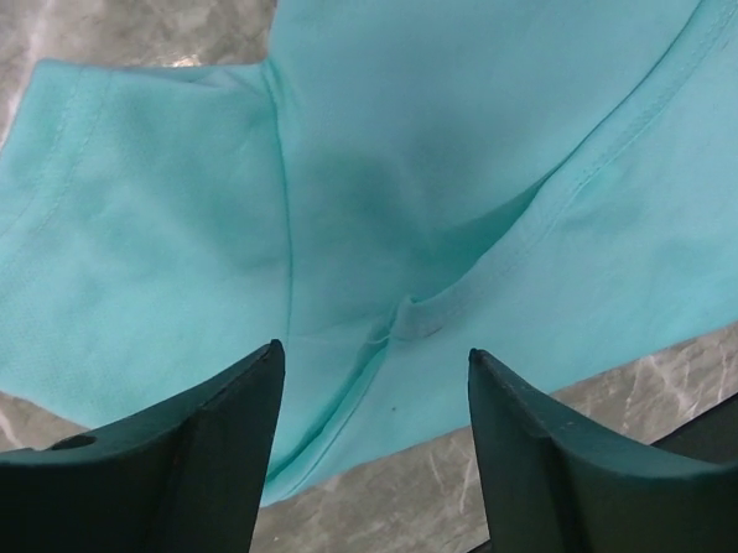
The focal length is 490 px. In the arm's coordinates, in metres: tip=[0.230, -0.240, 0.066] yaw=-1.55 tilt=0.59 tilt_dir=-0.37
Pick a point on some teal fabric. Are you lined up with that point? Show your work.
Teal fabric: pixel (546, 184)
Where the gripper would land: (347, 299)
Offset right in the image ≈ 0.084 m
Offset up in the image ≈ 0.045 m
Image right, in the arm's axes = (cos(yaw), sin(yaw)) = (cos(-1.55), sin(-1.55)) = (0.021, -1.000)
Image up, in the arm's axes = (-sin(yaw), cos(yaw)) = (1.000, 0.021)
Move = offset right × image right + offset up × image up = 0.084 × (0.021, -1.000) + 0.045 × (1.000, 0.021) = (0.047, -0.083) m
Goal = tip + move = (0.230, -0.240) + (0.047, -0.083) = (0.277, -0.323) m
Length of the move = √(0.047² + (-0.083)²) = 0.095 m
Lined up (within 0.02 m)? 0.095 ≥ 0.02, so no
